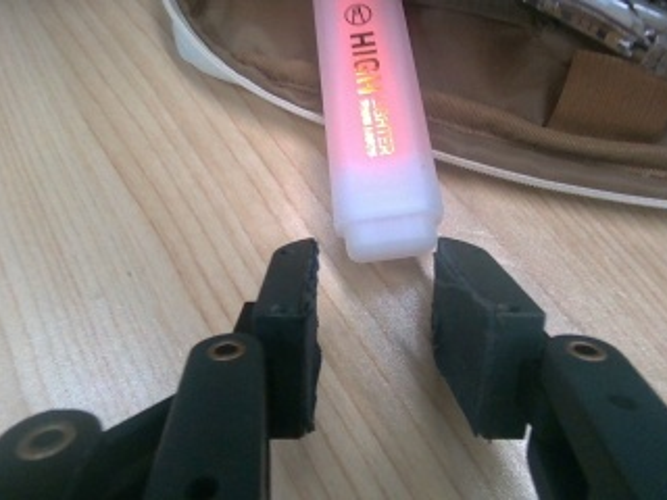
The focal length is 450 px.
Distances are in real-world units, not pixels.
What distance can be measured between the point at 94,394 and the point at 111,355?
10 mm

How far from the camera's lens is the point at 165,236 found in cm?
13.0

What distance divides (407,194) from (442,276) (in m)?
0.023

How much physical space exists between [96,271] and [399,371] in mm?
88

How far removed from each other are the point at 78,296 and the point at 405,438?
3.75 inches

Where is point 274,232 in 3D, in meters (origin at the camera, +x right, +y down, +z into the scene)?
(-0.017, -0.005, 0.127)

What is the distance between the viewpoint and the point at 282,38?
0.493 feet

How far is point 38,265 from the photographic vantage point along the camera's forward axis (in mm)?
131

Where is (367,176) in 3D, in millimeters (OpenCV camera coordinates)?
(8, -17, 107)

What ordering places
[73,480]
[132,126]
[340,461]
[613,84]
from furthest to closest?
[132,126] > [613,84] > [340,461] > [73,480]

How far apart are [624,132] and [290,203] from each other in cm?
9.6

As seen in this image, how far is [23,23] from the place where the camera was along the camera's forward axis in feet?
0.552

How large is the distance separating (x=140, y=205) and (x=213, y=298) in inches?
1.52

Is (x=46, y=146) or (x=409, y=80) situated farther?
(x=46, y=146)

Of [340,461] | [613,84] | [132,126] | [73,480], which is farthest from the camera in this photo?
[132,126]

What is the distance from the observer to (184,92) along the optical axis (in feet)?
0.487

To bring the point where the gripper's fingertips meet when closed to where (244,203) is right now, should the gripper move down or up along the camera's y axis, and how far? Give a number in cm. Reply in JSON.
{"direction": "up", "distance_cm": 2.0}

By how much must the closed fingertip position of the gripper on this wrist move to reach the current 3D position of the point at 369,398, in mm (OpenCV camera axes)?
(-1, 29, -4)

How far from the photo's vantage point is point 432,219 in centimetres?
9.2

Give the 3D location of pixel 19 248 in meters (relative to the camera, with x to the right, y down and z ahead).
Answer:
(-0.092, 0.000, 0.133)

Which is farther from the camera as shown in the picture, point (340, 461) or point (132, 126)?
point (132, 126)

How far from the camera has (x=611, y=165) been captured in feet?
0.404

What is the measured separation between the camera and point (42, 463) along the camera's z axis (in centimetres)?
5.2

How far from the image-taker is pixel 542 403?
0.216ft

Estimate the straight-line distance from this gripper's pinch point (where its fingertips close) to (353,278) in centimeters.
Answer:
0.9

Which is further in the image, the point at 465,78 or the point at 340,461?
the point at 465,78

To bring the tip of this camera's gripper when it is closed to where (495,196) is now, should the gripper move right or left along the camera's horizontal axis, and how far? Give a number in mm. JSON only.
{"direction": "right", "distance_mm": 35}
